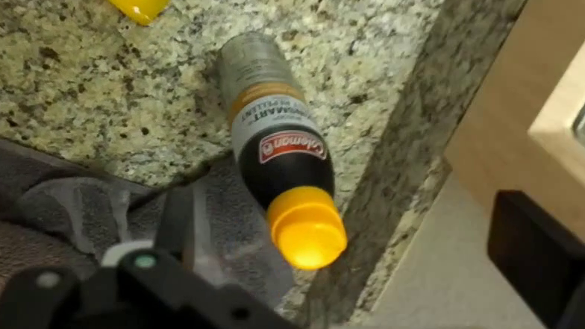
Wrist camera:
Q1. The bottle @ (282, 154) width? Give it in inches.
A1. 1.8 in.

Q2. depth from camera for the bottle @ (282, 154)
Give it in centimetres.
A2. 26.8 cm.

